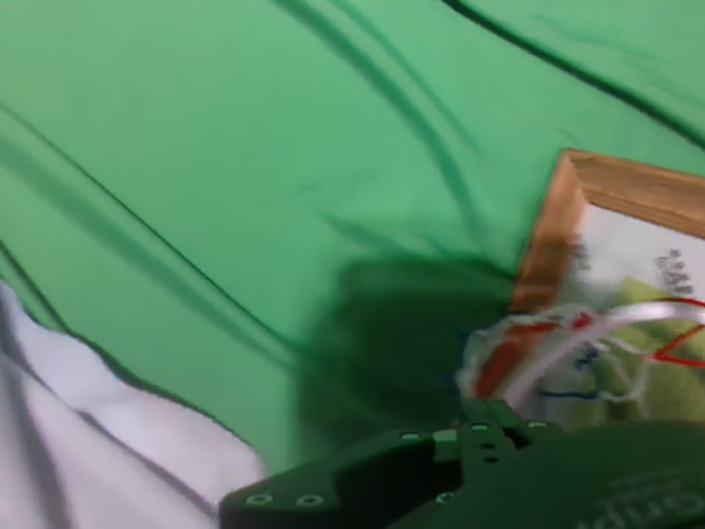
Question: Distance of the point at [397, 103] from the lens in millimeters? Tell me briefly.
Answer: Looking through the camera, the point at [397, 103] is about 412 millimeters away.

Question: Distance of the point at [645, 181] from the lens in millimeters? Tell me briefly.
Answer: Looking through the camera, the point at [645, 181] is about 363 millimeters away.

Question: Distance of the point at [259, 440] from the lens in millimeters? Tell me briefly.
Answer: Looking through the camera, the point at [259, 440] is about 453 millimeters away.

Question: Distance of the point at [80, 105] from the lens in millimeters? Tell me briefly.
Answer: Looking through the camera, the point at [80, 105] is about 403 millimeters away.

Question: Distance of the point at [141, 238] from the lens in millimeters? Tell me briefly.
Answer: Looking through the camera, the point at [141, 238] is about 421 millimeters away.

Question: Distance of the point at [37, 138] from the lens in millimeters? Tell me briefly.
Answer: Looking through the camera, the point at [37, 138] is about 406 millimeters away.

Question: Does the point at [301, 369] sit beyond the 700 millimeters mark from the camera? Yes or no?
Answer: no

Question: How far apart are the point at [301, 369] and the point at [80, 105] in real space, point to point in millimeters? Tell me briefly.
Answer: A string stretched from the point at [301, 369] to the point at [80, 105] would measure 213 millimeters.

